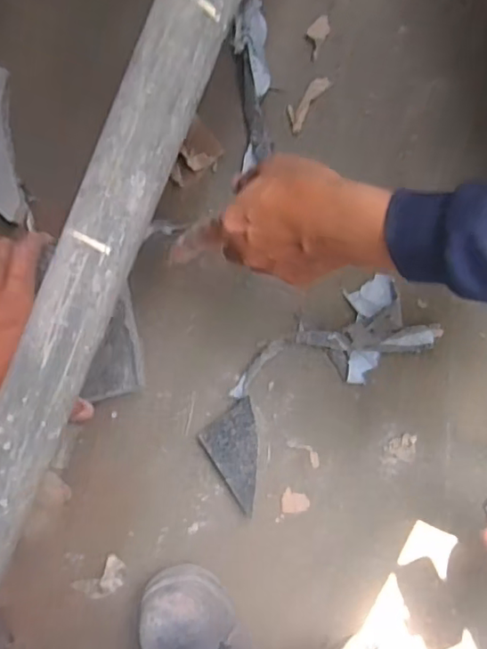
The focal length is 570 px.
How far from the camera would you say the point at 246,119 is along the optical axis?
25.27 inches

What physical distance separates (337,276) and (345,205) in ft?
0.826

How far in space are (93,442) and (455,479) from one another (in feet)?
1.297

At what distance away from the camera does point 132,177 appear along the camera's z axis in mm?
418

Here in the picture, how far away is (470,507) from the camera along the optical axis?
1.842 ft

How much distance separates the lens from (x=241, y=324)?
2.027 feet

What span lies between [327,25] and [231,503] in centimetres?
50.5

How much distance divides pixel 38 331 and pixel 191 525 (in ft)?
0.983

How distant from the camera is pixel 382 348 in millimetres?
590

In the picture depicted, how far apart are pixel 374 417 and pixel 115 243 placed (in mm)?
318

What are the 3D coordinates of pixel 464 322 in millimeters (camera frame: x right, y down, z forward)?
(233, -1, 581)

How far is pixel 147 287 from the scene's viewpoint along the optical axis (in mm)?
630

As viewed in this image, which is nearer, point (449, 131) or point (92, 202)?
point (92, 202)

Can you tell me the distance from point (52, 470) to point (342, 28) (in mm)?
549

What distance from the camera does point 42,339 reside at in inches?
16.32

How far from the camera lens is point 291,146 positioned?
64.0 cm

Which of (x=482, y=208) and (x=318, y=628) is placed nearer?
(x=482, y=208)

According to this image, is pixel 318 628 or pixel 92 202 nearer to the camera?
pixel 92 202

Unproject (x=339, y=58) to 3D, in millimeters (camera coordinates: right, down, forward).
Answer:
(104, -264, 635)

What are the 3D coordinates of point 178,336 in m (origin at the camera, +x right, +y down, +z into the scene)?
(-0.066, 0.019, 0.631)

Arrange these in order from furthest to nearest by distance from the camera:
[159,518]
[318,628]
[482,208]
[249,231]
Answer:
[159,518] > [318,628] > [249,231] > [482,208]

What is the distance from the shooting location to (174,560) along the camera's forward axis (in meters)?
0.609

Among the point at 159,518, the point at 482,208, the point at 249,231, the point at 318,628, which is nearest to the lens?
the point at 482,208
